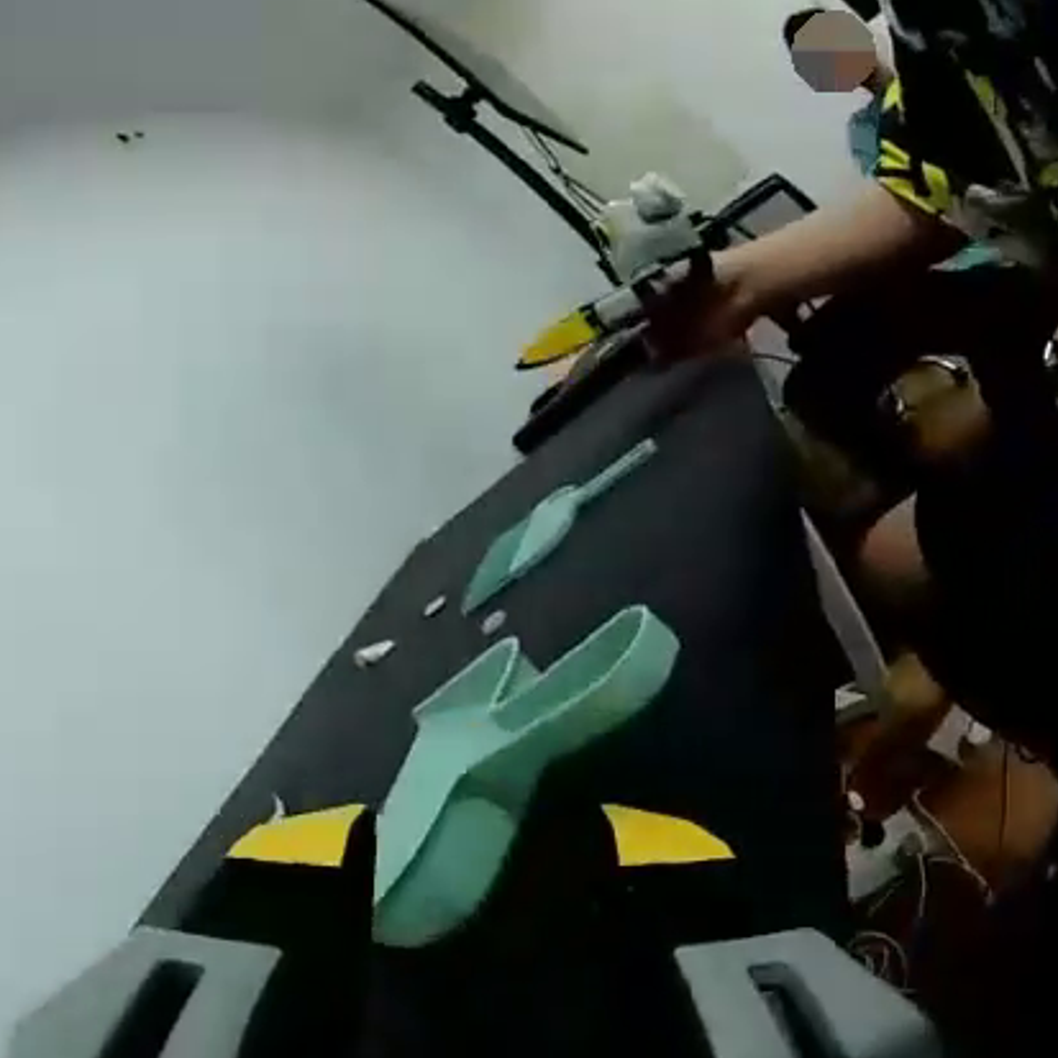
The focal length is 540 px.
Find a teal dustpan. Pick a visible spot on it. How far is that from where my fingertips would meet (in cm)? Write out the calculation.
Where the fingertips would meet: pixel (466, 779), depth ≈ 12.4 cm
Teal dustpan: pixel (531, 541), depth ≈ 41.9 cm
Forward = object depth - fingertip depth = 41.9 - 12.4 = 29.5 cm
Right of the fingertips ≈ 4.5 cm
Down from the fingertips ≈ -7.3 cm
Straight-line distance = √(forward² + right² + down²) = √(29.5² + 4.5² + (-7.3)²) = 30.7 cm
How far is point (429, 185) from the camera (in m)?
2.004
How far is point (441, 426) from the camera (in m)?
1.268
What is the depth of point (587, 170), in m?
1.844
